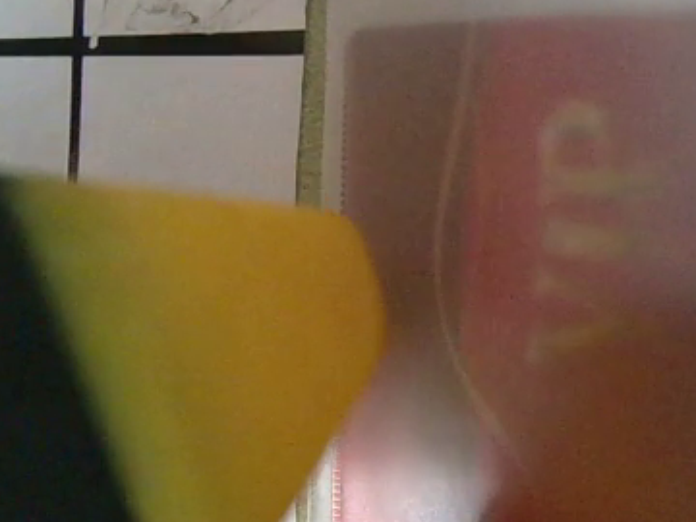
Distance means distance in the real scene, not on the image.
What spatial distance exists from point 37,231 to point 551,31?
58 millimetres

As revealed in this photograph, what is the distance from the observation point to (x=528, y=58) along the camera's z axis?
0.085m

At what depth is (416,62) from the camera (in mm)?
97

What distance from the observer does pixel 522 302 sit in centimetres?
8.7

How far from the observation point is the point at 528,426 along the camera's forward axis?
8.8 cm

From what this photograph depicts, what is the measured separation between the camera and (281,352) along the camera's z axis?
0.067 metres

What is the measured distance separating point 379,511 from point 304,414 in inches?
1.71

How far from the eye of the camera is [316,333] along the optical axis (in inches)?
2.85

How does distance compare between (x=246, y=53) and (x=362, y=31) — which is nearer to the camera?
(x=362, y=31)

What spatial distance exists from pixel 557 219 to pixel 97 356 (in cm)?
5.2

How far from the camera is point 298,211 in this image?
0.075 metres

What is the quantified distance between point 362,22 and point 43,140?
0.103 metres

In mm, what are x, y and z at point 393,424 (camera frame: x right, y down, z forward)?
(6, 22, 102)

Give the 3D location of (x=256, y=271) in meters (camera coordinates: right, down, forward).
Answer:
(-0.008, 0.001, 0.066)

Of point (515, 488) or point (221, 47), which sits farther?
point (221, 47)

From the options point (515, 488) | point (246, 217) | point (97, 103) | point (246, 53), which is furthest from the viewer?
point (97, 103)

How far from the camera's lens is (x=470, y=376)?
93 millimetres

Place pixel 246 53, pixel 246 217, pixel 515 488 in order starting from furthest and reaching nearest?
pixel 246 53, pixel 515 488, pixel 246 217

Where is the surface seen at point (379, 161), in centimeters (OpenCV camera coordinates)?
(0.4, -1.3, 10.2)

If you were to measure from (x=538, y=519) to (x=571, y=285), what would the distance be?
2.9cm

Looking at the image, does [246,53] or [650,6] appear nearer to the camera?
[650,6]

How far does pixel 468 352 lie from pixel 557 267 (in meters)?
0.016

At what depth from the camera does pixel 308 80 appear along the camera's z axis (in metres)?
0.121
